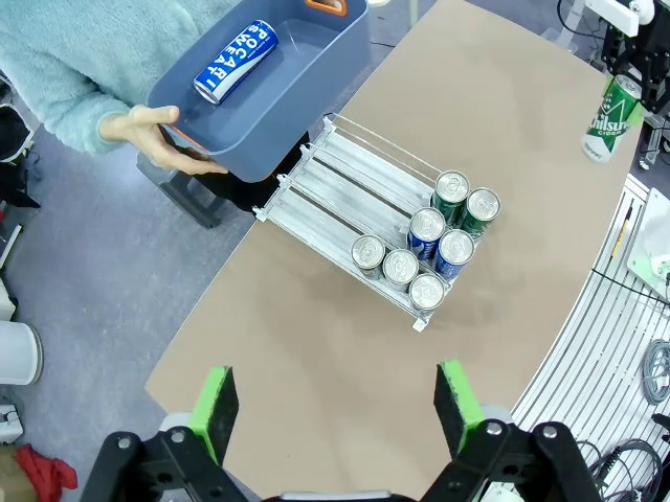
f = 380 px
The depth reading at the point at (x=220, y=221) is 1.750 m.
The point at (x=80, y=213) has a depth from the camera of 1.928 m.
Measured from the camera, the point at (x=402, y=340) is 0.636 m away.
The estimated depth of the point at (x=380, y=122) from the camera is 0.731 m.
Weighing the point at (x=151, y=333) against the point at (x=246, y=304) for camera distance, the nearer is the point at (x=246, y=304).
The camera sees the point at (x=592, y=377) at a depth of 0.669 m.
